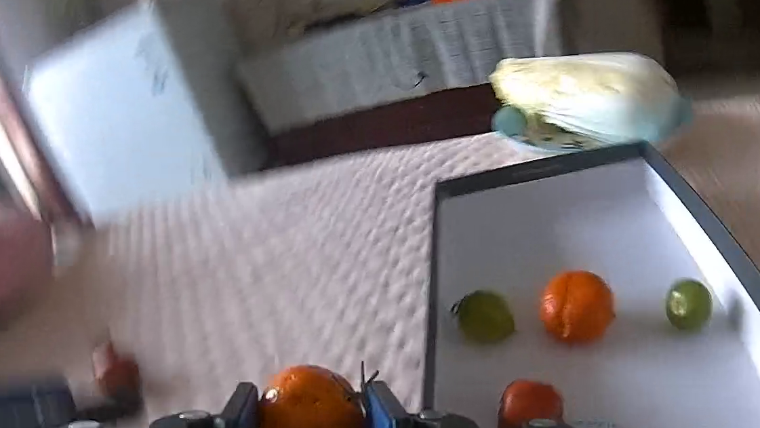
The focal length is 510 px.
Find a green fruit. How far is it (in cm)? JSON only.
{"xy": [483, 317], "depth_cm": 25.7}
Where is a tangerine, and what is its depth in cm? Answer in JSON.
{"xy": [577, 302], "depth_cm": 22.3}
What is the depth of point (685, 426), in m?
0.171
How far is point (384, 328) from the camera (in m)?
0.316
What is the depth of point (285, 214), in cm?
51.9
